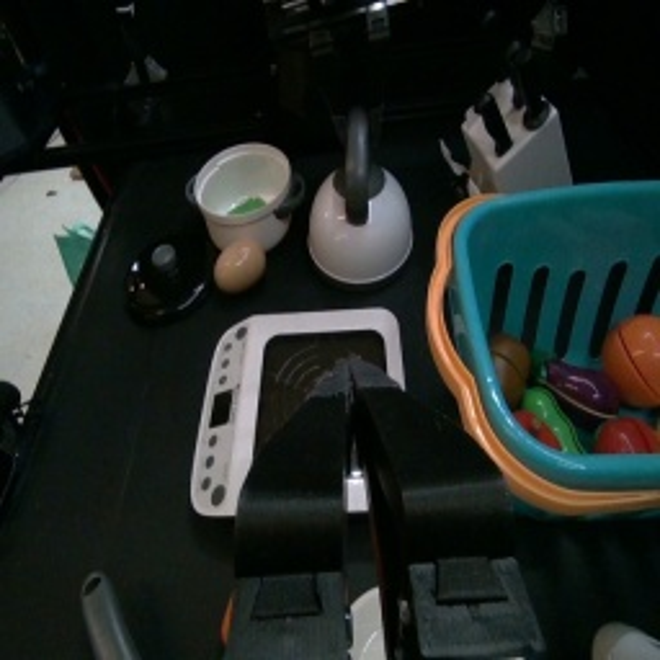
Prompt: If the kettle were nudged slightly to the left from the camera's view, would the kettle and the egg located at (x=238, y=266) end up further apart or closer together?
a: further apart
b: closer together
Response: b: closer together

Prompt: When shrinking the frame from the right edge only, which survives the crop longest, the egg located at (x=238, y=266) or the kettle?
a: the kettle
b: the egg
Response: b: the egg

